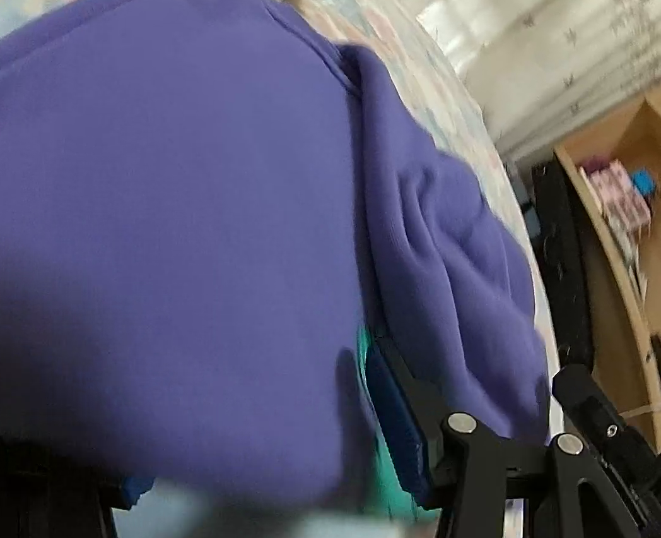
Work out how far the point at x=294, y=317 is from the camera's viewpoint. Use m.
Roughly 0.105 m
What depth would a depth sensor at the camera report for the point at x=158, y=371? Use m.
Roughly 0.068 m
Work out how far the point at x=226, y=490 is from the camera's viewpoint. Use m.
Roughly 0.071 m
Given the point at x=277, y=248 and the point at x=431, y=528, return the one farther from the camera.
The point at x=431, y=528
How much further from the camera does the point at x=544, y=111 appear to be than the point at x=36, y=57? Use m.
Roughly 1.113 m
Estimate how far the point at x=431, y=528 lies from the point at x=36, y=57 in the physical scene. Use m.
Roughly 0.238 m
